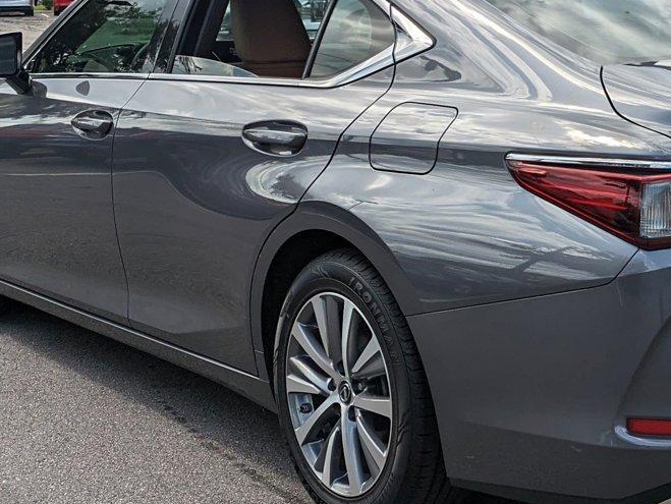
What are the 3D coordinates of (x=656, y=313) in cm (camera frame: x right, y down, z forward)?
(67, 13, 310)

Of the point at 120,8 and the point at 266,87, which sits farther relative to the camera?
the point at 120,8

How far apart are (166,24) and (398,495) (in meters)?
1.96

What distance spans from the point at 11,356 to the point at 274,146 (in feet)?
7.30

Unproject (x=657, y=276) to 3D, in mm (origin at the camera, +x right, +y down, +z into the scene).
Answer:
(666, 51, 3087)

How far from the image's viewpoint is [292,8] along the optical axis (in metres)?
4.61

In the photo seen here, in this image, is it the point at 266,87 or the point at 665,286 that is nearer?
the point at 665,286

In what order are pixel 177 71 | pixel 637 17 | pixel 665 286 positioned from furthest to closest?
pixel 177 71 > pixel 637 17 > pixel 665 286

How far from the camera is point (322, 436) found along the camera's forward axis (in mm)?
4109

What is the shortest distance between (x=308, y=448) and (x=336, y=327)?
397mm

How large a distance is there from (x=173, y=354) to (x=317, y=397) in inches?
33.9

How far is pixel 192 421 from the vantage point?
16.8ft

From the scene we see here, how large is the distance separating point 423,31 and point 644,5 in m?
0.60

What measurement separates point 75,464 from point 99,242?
0.80m

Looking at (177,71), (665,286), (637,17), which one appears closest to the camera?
(665,286)

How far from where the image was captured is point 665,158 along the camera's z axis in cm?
313

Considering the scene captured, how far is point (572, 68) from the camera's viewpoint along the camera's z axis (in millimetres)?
3553

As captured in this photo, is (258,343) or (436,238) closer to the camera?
(436,238)

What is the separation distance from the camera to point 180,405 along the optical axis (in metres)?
5.29

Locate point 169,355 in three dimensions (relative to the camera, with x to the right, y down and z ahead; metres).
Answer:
(-0.52, 0.33, 4.83)

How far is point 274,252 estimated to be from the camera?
4136mm

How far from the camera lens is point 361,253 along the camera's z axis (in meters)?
3.79

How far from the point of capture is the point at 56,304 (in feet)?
18.2
